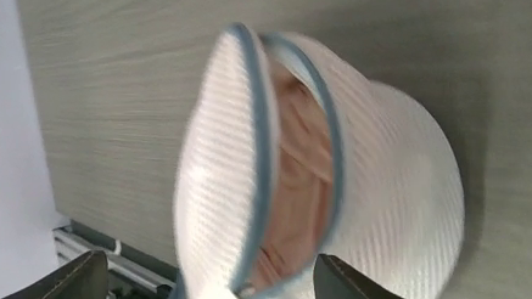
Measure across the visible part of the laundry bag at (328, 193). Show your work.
Real size ~ 14.2 cm
Edge pixels: (176, 181), (463, 205)
Apparent size = sqrt((463 - 176)**2 + (205 - 181)**2) = 288 px
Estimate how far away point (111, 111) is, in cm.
55.5
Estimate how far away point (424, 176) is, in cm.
21.3
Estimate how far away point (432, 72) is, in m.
0.255
